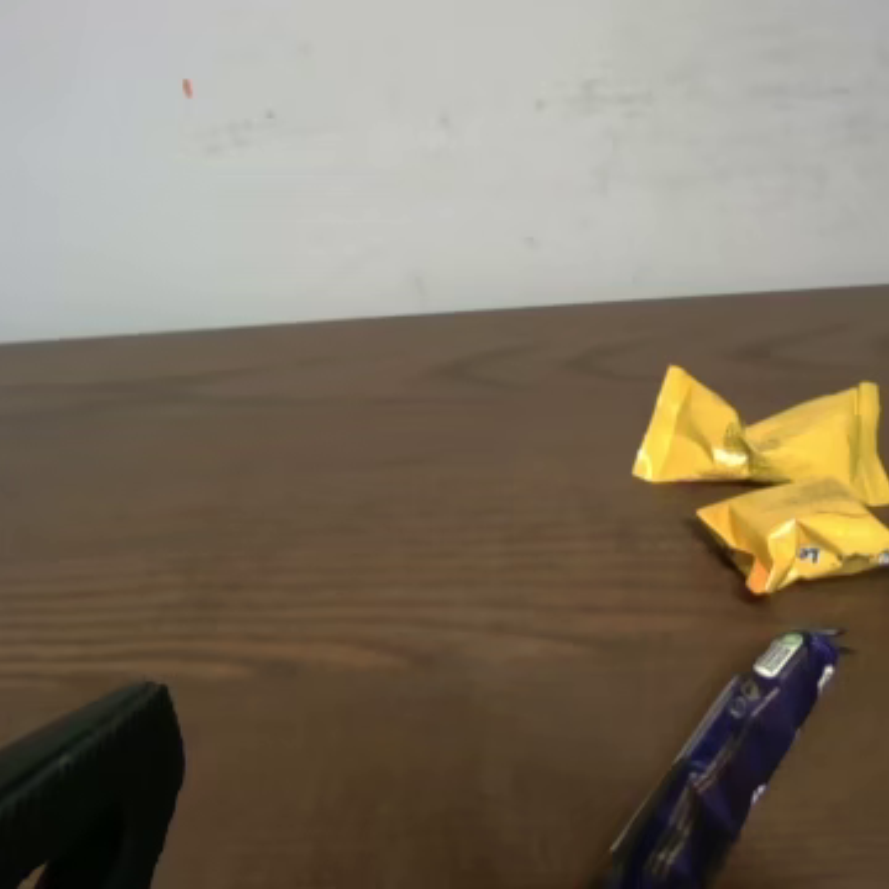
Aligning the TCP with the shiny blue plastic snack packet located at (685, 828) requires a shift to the right.
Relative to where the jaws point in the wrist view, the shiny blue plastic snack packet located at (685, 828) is 116 mm down.
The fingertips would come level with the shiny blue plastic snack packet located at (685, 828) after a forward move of 78 mm.
